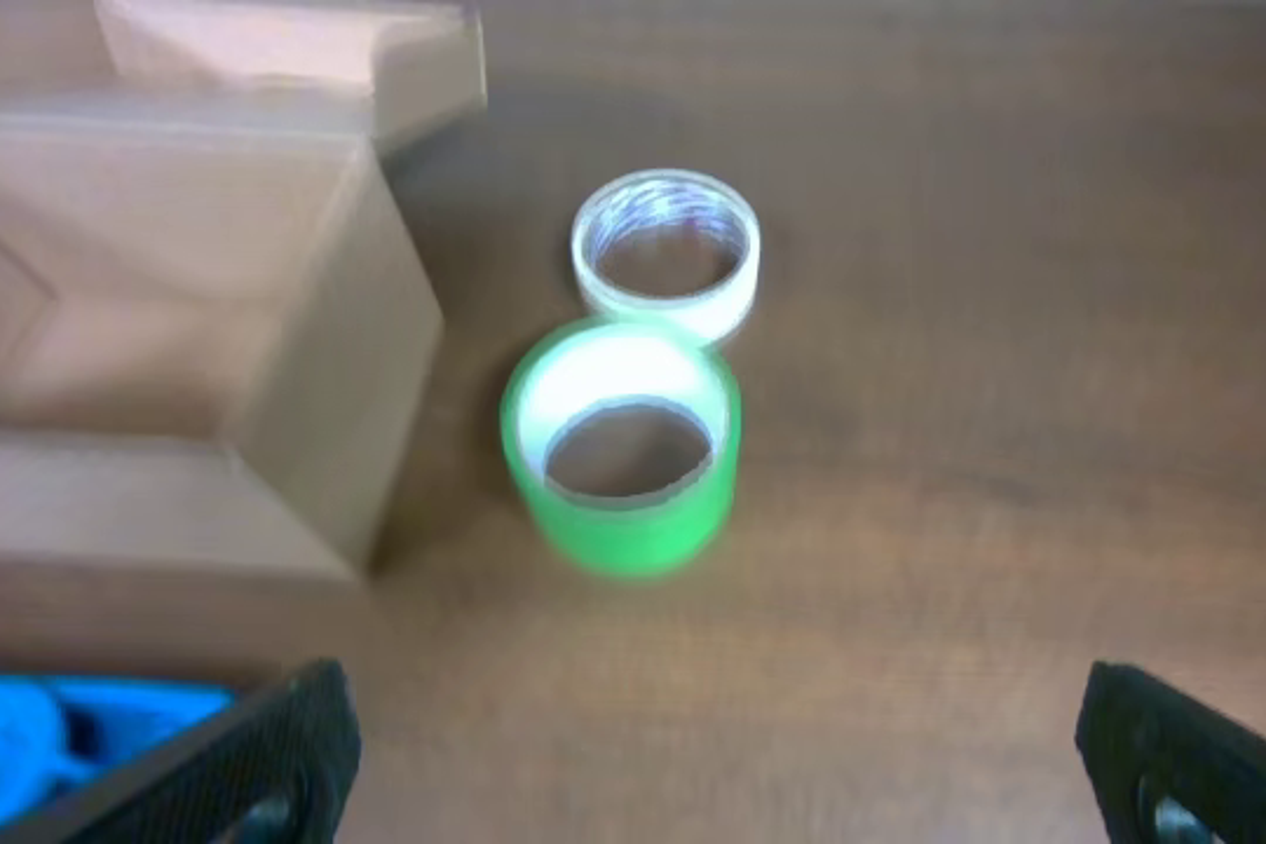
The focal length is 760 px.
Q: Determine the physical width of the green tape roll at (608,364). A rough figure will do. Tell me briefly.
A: In reality, the green tape roll at (608,364) is 8cm wide.
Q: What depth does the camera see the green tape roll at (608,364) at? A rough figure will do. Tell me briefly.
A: From the lens, the green tape roll at (608,364) is about 32cm away.
